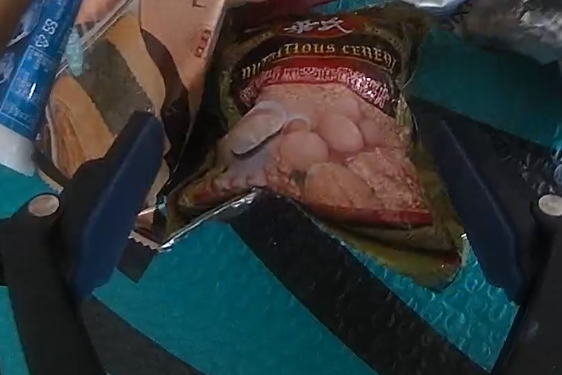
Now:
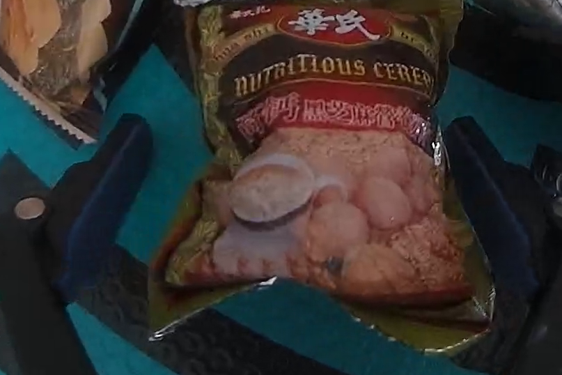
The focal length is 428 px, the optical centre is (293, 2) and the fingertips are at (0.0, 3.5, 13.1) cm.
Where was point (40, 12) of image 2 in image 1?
[96, 142]
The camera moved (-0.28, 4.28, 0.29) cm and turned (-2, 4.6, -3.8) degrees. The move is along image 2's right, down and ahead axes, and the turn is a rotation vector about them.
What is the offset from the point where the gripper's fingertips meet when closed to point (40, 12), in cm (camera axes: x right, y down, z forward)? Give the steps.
Same point in image 1: (96, 142)
Lens distortion: too large to triangulate
Depth ≈ 11.5 cm
Right of the camera ≈ -7.8 cm
Down from the camera ≈ 0.3 cm
Offset = (right, down, depth) − fingertips = (-7.8, 0.3, 11.5) − (0.0, 3.5, 13.1) = (-7.8, -3.2, -1.6) cm
Between the fingers? no
